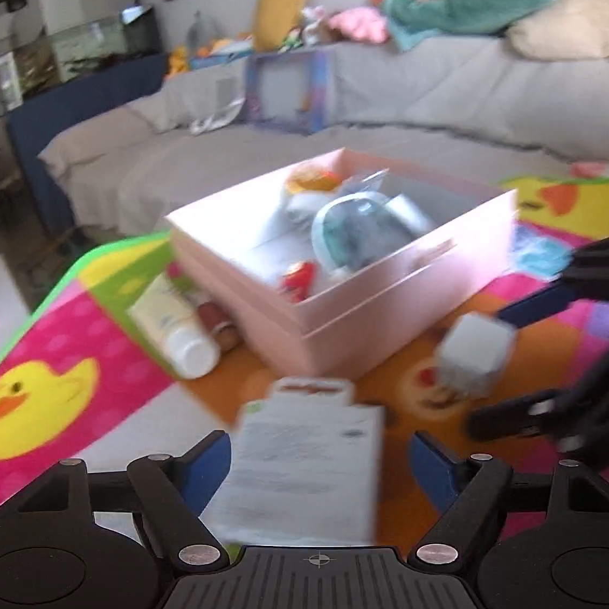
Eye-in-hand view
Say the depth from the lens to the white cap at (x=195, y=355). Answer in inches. 9.6 in
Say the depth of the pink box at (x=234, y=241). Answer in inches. 13.9 in
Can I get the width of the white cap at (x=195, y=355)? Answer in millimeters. 36 mm
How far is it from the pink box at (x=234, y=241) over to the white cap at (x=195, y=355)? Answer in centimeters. 14.9 cm
